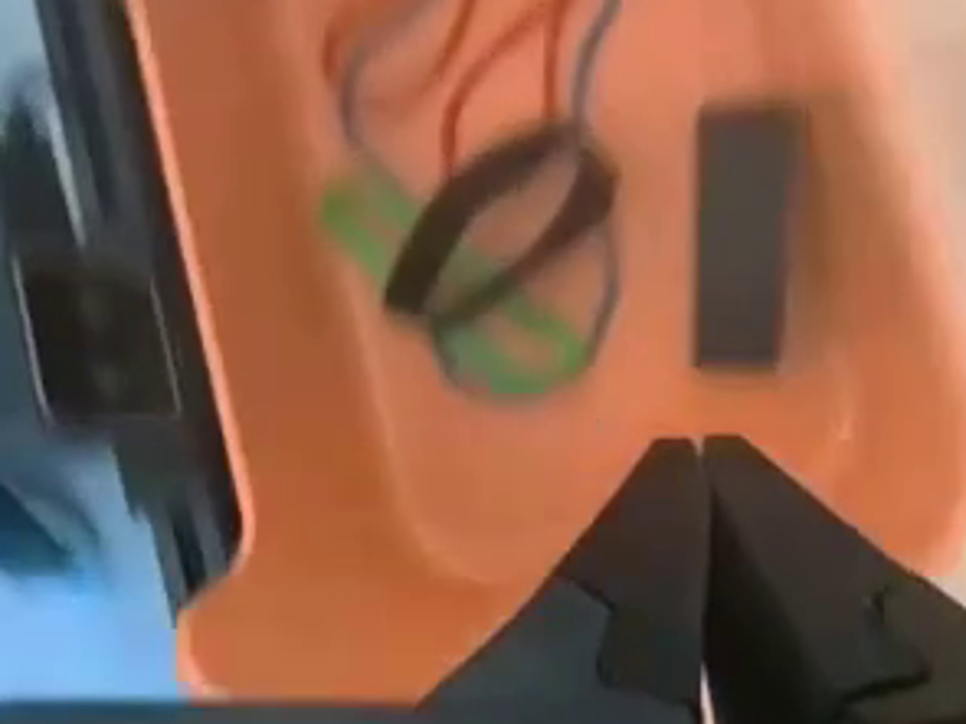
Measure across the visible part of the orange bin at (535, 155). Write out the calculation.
Physical size ≈ 15.6 cm
Edge pixels: (177, 231), (878, 84)
Size in pixels = √((878 - 177)² + (231 - 84)²) = 716 px
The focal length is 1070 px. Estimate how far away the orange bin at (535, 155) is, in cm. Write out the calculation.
Distance from the camera = focal length · physical size / size in pixels = 1070 · 15.6 / 716 = 23.3 cm
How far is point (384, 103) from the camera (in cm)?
26.3
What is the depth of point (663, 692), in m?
0.060
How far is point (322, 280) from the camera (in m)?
0.258
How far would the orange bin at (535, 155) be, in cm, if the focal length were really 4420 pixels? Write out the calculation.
Distance from the camera = focal length · physical size / size in pixels = 4420 · 15.6 / 716 = 96.3 cm
